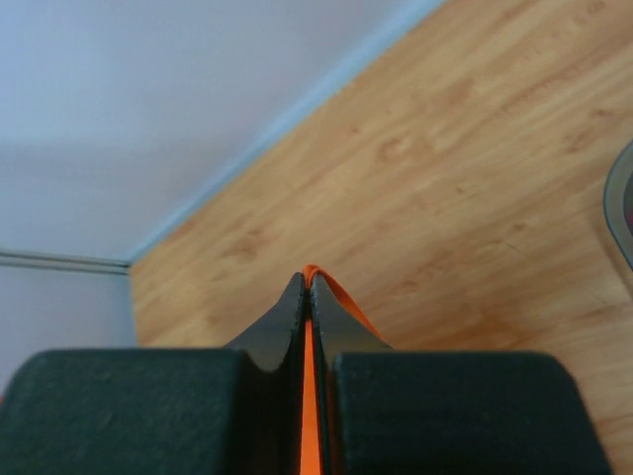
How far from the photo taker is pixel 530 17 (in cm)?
45.4

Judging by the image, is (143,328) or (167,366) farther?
(143,328)

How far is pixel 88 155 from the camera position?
0.650 m

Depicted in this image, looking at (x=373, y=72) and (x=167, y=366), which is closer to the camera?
(x=167, y=366)

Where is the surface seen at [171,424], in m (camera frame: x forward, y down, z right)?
(0.031, 0.015, -0.011)

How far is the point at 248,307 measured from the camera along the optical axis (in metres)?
0.682

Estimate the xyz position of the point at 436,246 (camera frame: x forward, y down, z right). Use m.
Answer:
(0.485, 0.014, 0.158)

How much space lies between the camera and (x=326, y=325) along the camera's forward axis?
97 millimetres

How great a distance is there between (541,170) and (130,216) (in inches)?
30.44

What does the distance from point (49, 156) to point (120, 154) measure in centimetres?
10.7

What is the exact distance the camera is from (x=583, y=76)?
41.1 cm

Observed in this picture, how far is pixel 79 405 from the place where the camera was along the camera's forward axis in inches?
1.25

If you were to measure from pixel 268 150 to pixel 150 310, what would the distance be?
475 mm

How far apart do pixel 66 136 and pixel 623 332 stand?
2.524ft

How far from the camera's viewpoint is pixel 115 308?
0.968 m

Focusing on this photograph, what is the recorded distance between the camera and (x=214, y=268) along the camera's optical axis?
0.762 m
